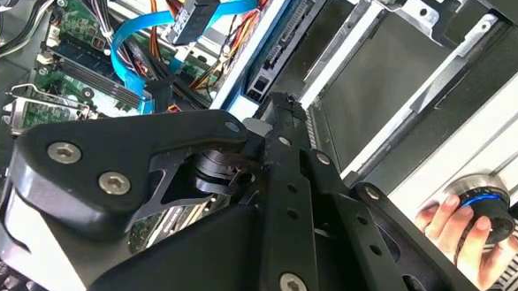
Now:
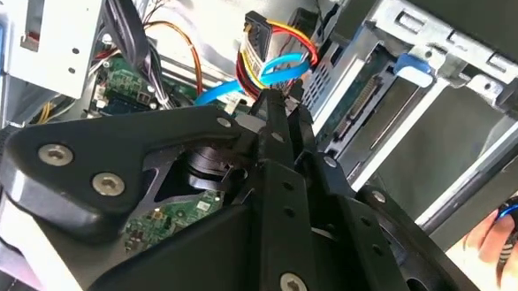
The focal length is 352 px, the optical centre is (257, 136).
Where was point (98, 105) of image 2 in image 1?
[48, 44]
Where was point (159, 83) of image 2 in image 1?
[103, 14]
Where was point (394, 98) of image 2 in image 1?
[328, 21]
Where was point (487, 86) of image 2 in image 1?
[423, 11]
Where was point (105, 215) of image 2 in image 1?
on the gripper
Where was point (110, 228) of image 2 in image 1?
on the gripper
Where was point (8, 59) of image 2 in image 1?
out of view
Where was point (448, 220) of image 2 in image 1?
[380, 164]
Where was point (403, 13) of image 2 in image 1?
out of view
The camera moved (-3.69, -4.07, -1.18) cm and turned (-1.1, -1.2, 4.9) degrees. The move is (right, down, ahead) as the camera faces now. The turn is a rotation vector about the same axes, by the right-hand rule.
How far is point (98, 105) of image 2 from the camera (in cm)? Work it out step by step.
Match in image 1: (48, 44)
Lens distortion: small
With the camera's turn undone = (48, 44) rotated by (1.1, 1.2, -4.9) degrees = (50, 56)
Shift in y = 56 - 105 = -49 px
Pixels from centre = 56 - 136 = -80 px
Depth = (focal length * move down - pixels from centre * move ahead) / shift = (352 * (-4.07) - (-80) * (-1.18)) / (-49) = (-1432.64 - 94.4) / (-49) = -1527.04 / (-49) = 31.2 cm
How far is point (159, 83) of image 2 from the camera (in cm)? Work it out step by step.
Match in image 1: (103, 14)
Lens distortion: small
With the camera's turn undone = (103, 14) rotated by (1.1, 1.2, -4.9) degrees = (101, 21)
Shift in y = 21 - 83 = -62 px
Pixels from centre = 21 - 136 = -115 px
Depth = (focal length * move down - pixels from centre * move ahead) / shift = (352 * (-4.07) - (-115) * (-1.18)) / (-62) = (-1432.64 - 135.7) / (-62) = -1568.34 / (-62) = 25.3 cm
